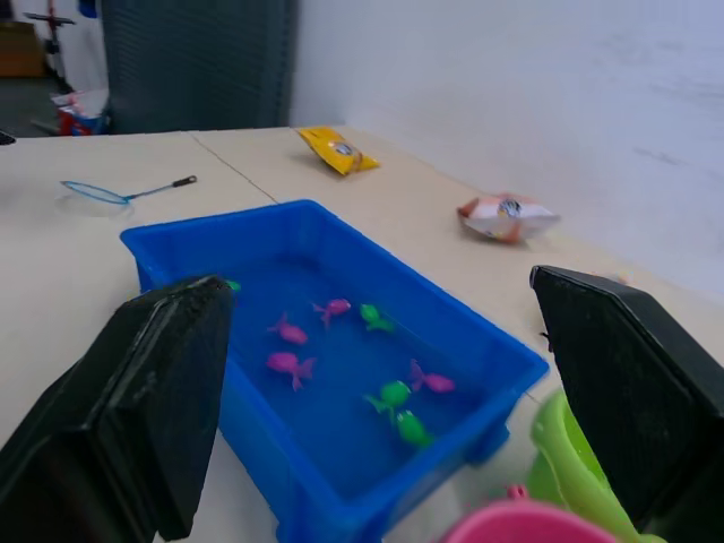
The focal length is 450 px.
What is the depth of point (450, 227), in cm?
67.3
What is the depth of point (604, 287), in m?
0.075
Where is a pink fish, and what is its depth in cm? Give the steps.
Pixel: (285, 362)
Opposite edges: (280, 353), (309, 378)
Apparent span = sqrt((309 - 280)**2 + (378 - 353)**2) = 38 px
Actual span ~ 3.0 cm
Depth = focal length * actual span / apparent span = 450 * 3.0 / 38 = 35.5 cm
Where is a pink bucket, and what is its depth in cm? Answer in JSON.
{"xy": [522, 520], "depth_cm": 20.1}
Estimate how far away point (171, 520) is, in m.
0.067
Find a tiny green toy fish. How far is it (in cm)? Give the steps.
Pixel: (370, 316)
Opposite edges: (359, 308), (384, 331)
Apparent span = sqrt((384 - 359)**2 + (331 - 308)**2) = 34 px
Actual span ~ 3.1 cm
Depth = focal length * actual span / apparent span = 450 * 3.1 / 34 = 41.0 cm
